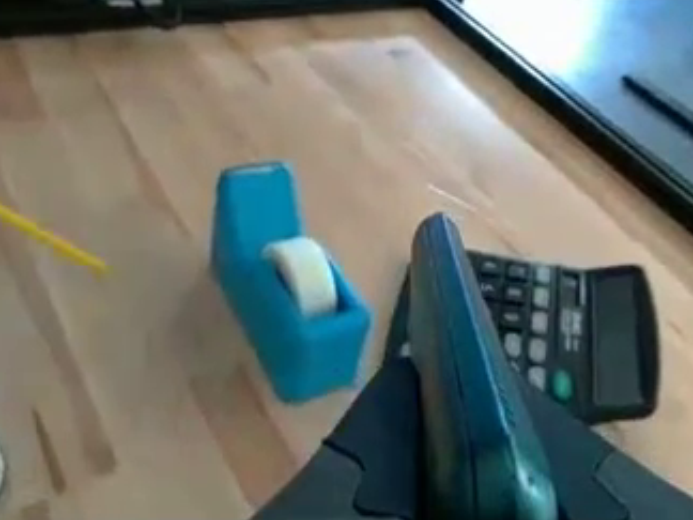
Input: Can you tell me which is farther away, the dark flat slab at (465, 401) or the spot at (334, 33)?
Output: the spot at (334, 33)
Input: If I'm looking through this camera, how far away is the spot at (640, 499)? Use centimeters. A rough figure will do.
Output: 6 cm
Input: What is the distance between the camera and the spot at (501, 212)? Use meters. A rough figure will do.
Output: 0.51 m
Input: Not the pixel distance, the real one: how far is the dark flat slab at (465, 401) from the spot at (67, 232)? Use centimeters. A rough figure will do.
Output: 39 cm
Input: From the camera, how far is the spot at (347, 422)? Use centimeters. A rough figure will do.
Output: 8 cm
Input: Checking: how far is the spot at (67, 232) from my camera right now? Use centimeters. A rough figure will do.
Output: 42 cm
